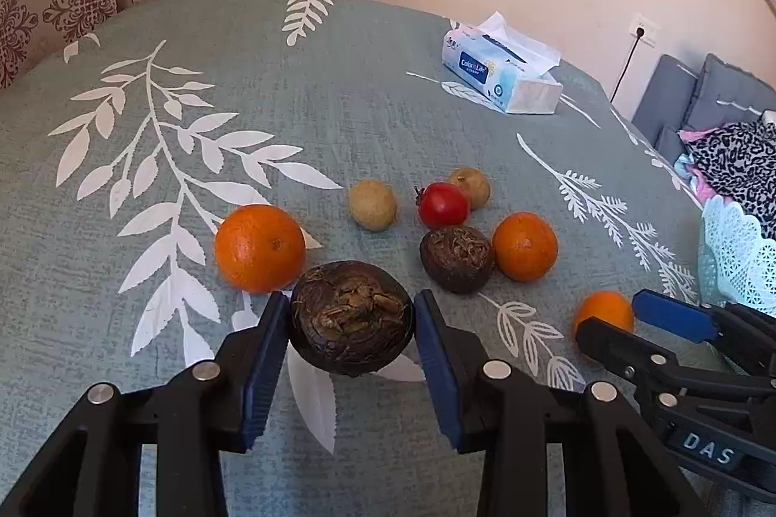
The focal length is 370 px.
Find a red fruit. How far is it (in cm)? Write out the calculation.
Position in the image: (442, 205)
Edge pixels: (417, 208), (469, 200)
Size in pixels = √((469 − 417)² + (208 − 200)²) = 53 px
True size ≈ 3.0 cm
Depth = focal length × true size / size in pixels = 370 × 3.0 / 53 = 20.9 cm
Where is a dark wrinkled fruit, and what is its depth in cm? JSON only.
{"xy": [352, 315], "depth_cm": 10.6}
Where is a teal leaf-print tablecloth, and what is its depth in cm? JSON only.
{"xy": [57, 289], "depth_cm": 12.9}
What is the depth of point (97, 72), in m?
0.259
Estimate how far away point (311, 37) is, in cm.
38.7
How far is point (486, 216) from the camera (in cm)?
22.8
